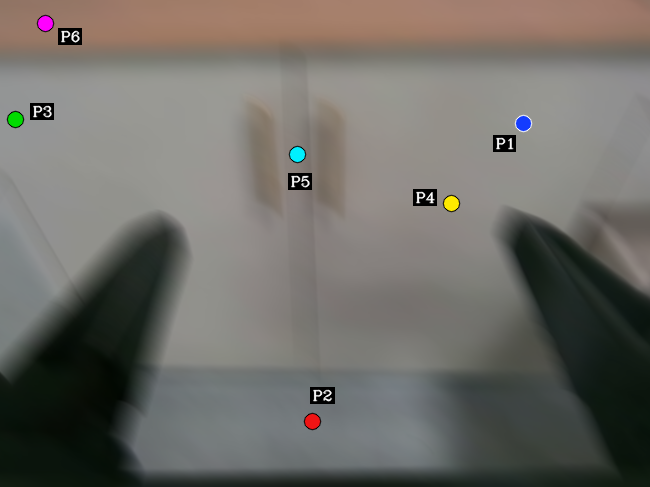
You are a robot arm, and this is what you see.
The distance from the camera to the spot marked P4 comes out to 59 cm.
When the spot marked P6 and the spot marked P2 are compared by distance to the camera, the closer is the spot marked P6.
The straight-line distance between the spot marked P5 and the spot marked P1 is 27 cm.
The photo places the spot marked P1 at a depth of 52 cm.
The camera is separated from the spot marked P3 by 50 cm.
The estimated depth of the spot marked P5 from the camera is 54 cm.
